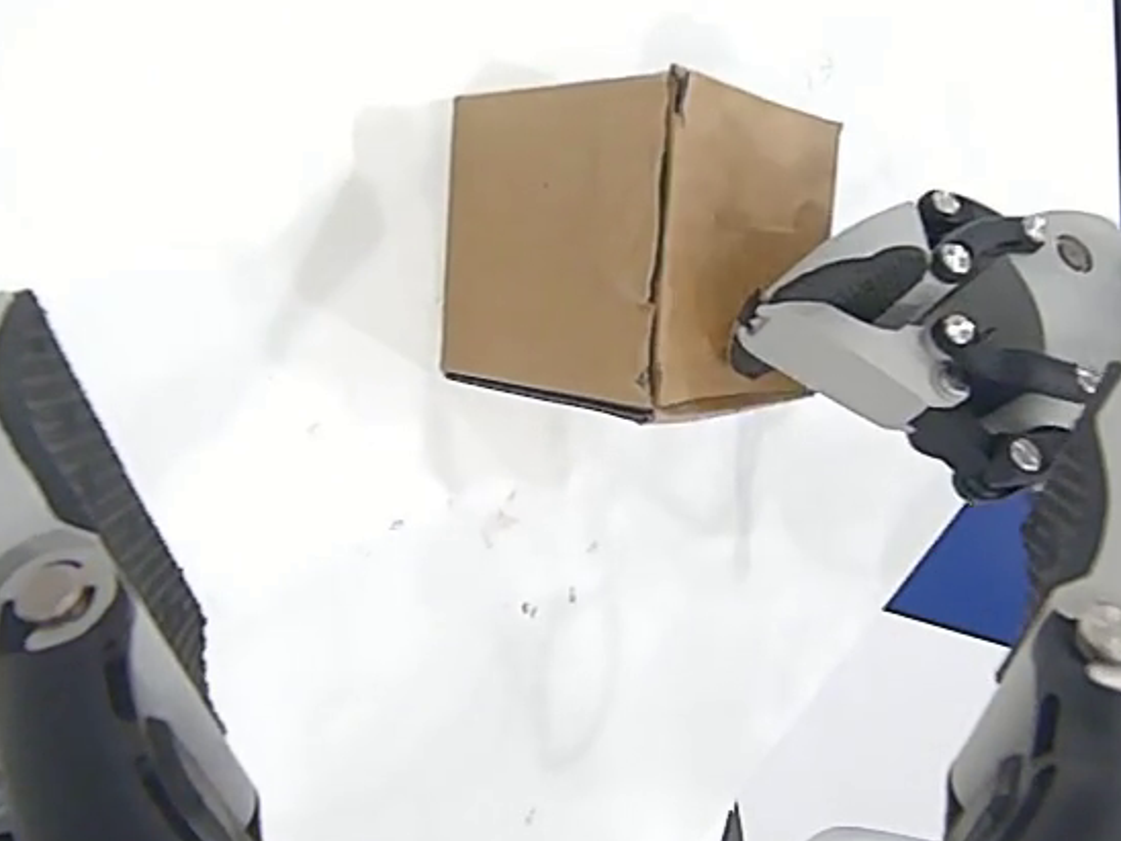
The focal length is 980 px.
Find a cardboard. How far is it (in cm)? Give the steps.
Position in the image: (612, 217)
Opposite edges: (629, 413), (649, 76)
Size in pixels = sqrt((649 - 629)**2 + (413 - 76)**2) = 338 px
Real size ~ 8.2 cm
Depth = focal length * real size / size in pixels = 980 * 8.2 / 338 = 23.8 cm
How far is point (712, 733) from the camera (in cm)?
41.2
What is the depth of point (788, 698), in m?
0.456
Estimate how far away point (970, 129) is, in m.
0.543
